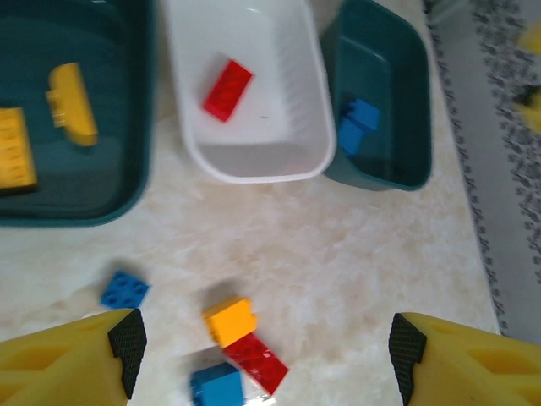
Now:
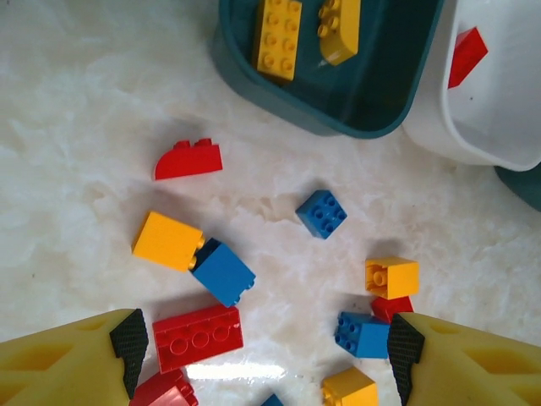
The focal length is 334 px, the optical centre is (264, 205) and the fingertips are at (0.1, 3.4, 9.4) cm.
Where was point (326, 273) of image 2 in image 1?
[159, 344]
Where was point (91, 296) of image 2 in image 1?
out of view
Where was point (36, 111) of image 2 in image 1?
out of view
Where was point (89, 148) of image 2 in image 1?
out of view
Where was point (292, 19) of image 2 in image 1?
[8, 126]
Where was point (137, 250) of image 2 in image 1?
out of view
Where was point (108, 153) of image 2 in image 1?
out of view
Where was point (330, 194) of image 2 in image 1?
[123, 273]
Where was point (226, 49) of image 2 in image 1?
out of view
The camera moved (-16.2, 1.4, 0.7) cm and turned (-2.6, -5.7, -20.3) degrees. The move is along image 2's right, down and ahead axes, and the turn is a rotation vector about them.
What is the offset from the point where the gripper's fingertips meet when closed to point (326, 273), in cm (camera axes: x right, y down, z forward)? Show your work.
Same point in image 1: (159, 344)
Lens distortion: small
Without the rotation = (159, 344) rotated by (2.6, 5.7, 20.3) degrees = (158, 286)
Disparity in x = 158 - 326 = -168 px
Pixels from centre = 158 - 264 = -106 px
Depth = (focal length × move right - pixels from centre × move ahead) / disparity = (334 × (-16.2) - (-106) × 0.7) / (-168) = (-5410.8 - (-74.2)) / (-168) = -5336.6 / (-168) = 31.8 cm
Right of the camera = (x - centre x) × depth / focal length = (326 - 264) × 31.8 / 334 = 5.9 cm
Down from the camera = (y - centre y) × depth / focal length = (273 - 205) × 31.8 / 334 = 6.5 cm
From the fingertips = (right, down, depth) - fingertips = (5.9, 6.5, 31.8) - (0.1, 3.4, 9.4) = (5.8, 3.1, 22.4) cm
Between the fingers? no
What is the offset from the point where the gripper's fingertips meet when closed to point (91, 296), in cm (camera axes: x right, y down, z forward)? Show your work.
Same point in image 1: out of view, so can't triangulate
Estimated depth ≈ 23.7 cm
Right of the camera = (x - centre x) × depth / focal length = (91 - 264) × 23.7 / 334 = -12.3 cm
Down from the camera = (y - centre y) × depth / focal length = (296 - 205) × 23.7 / 334 = 6.5 cm
From the fingertips = (right, down, depth) - fingertips = (-12.3, 6.5, 23.7) - (0.1, 3.4, 9.4) = (-12.4, 3.1, 14.3) cm
Between the fingers? no
